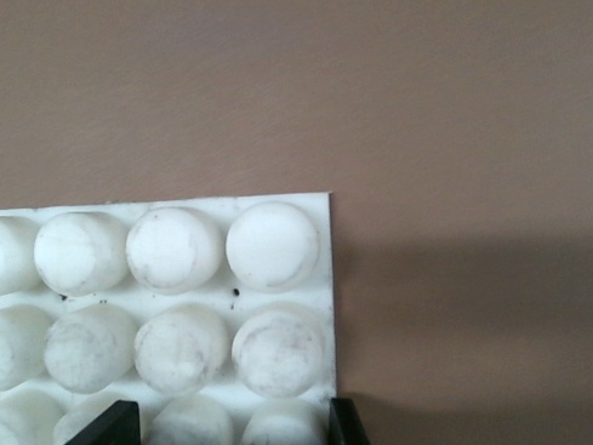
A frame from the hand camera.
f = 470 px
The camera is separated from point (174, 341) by 13.6 centimetres.
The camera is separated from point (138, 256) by 13.6 centimetres.
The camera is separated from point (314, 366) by 13.2 centimetres.
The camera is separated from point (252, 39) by 15.7 centimetres.
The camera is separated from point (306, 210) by 14.8 centimetres.
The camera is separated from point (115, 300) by 15.3 centimetres.
